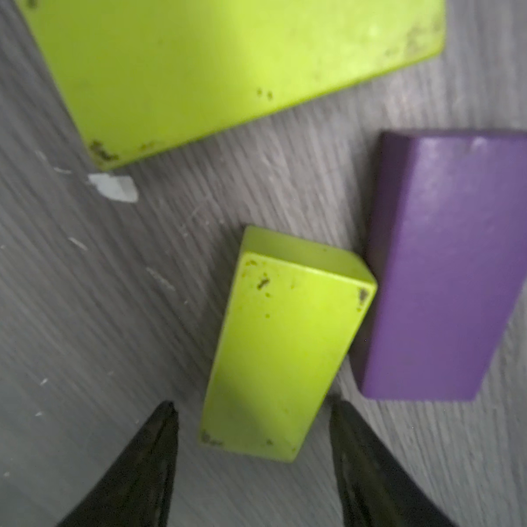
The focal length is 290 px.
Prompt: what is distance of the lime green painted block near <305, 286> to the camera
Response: 6 cm

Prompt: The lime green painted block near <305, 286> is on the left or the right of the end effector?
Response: right

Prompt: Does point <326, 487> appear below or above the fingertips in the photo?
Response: below

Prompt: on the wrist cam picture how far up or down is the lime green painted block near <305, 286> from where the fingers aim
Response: up: 5 cm

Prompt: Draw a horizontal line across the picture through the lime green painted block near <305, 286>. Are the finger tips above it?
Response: no

